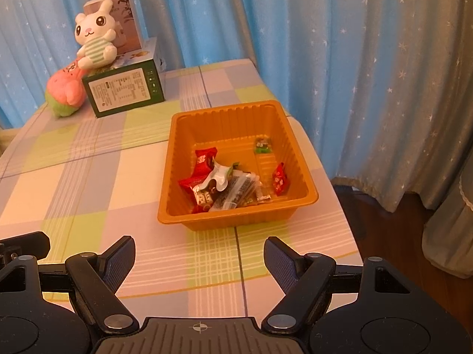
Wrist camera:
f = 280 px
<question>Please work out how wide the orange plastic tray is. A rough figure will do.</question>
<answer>about 0.22m</answer>
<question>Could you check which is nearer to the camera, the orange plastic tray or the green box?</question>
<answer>the orange plastic tray</answer>
